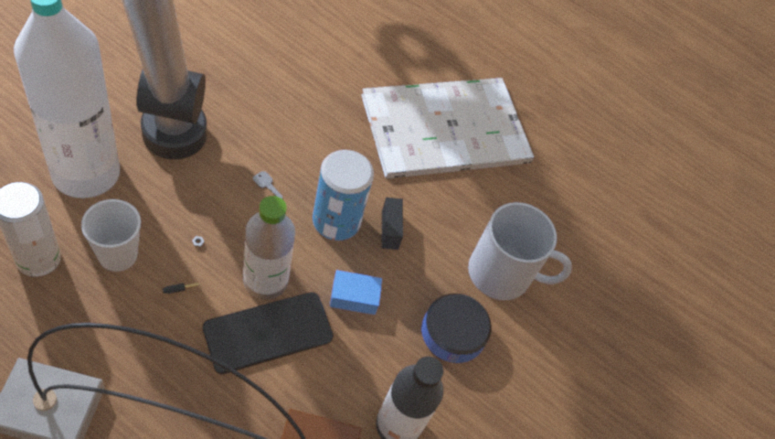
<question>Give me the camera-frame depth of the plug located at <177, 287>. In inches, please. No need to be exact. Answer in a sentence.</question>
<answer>The plug located at <177, 287> has a depth from the camera of 40in.</answer>
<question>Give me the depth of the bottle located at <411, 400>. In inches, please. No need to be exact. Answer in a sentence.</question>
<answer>The bottle located at <411, 400> has a depth from the camera of 34in.</answer>
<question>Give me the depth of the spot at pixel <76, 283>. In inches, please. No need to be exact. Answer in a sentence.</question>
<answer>The spot at pixel <76, 283> has a depth from the camera of 40in.</answer>
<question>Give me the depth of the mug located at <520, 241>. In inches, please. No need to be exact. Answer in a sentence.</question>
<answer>The mug located at <520, 241> has a depth from the camera of 44in.</answer>
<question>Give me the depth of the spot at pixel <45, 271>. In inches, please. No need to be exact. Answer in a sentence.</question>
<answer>The spot at pixel <45, 271> has a depth from the camera of 40in.</answer>
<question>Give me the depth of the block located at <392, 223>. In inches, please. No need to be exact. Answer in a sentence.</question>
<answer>The block located at <392, 223> has a depth from the camera of 43in.</answer>
